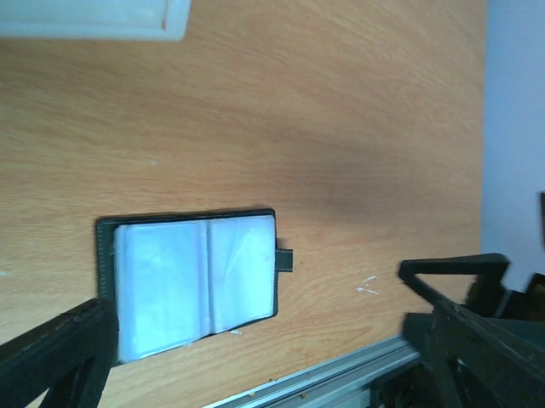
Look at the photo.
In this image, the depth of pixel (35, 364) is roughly 64mm.
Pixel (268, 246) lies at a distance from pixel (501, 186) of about 581mm.
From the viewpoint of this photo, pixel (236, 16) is 295mm away.
